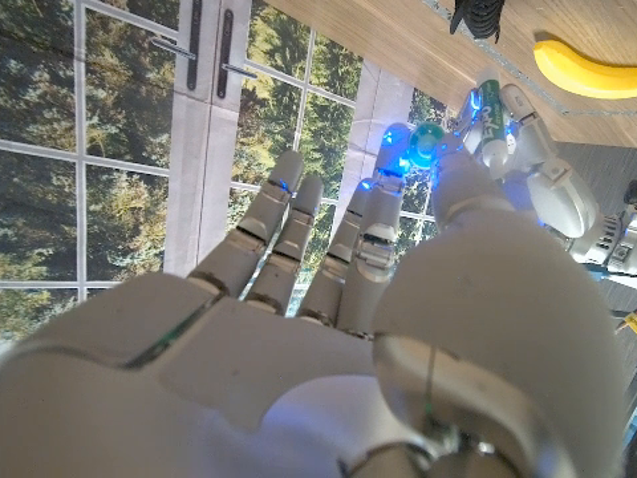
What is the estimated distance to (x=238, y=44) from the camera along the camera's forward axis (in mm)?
531

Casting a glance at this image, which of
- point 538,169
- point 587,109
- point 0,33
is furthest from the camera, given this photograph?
point 587,109

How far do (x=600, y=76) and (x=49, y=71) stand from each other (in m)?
0.74

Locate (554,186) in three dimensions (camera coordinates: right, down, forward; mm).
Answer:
(170, -35, 197)

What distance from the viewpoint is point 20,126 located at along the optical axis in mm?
468

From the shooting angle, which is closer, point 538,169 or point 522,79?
point 538,169

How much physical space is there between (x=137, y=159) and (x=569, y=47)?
2.110ft

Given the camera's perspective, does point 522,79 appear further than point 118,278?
No

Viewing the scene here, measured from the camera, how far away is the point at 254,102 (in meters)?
0.57

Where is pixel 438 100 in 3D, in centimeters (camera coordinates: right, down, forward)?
(29.9, -31.6, 71.3)

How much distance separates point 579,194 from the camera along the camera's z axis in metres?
0.20

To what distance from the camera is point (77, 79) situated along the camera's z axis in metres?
0.47

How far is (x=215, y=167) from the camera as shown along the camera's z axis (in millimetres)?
574

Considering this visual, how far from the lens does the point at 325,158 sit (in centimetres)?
65.0

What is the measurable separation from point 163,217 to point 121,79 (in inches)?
7.96

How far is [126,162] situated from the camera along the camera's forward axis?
0.52m

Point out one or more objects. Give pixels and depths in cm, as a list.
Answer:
- counter (373,32): 49.7 cm

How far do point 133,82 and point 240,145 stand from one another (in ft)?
0.56
